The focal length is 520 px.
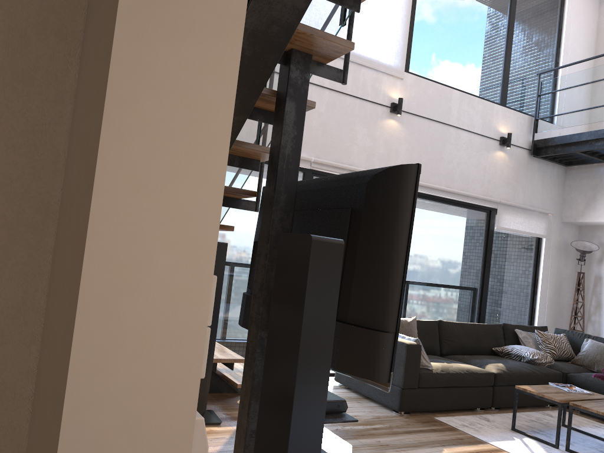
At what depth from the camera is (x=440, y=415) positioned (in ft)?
14.2

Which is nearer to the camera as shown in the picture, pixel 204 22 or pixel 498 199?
pixel 204 22

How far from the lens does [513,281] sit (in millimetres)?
6694

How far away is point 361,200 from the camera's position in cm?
186

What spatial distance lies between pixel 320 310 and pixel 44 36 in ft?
2.23

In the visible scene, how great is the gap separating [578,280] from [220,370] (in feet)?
16.7

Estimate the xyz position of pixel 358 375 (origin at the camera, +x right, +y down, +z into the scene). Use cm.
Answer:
(19, 46, 172)

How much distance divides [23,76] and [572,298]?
25.1ft

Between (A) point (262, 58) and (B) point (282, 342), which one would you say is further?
(A) point (262, 58)

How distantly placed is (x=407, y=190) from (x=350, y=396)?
130 inches

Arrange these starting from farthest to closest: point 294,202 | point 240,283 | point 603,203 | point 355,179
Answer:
point 603,203 → point 240,283 → point 294,202 → point 355,179

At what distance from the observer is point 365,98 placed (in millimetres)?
5437

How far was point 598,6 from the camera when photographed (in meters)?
7.33

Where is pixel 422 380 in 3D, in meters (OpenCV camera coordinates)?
(0.98, 1.19, 4.26)

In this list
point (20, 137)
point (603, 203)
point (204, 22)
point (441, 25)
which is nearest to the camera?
point (204, 22)

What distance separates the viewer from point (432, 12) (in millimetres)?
5945

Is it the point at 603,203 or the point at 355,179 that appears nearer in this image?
the point at 355,179

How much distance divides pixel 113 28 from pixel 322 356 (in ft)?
2.44

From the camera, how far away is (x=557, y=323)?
700cm

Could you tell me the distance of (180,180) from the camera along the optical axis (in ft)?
1.72

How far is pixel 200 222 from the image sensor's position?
1.76 ft

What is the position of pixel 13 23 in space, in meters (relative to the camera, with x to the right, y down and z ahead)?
(-0.44, -0.32, 0.80)

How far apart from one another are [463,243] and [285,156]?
461cm
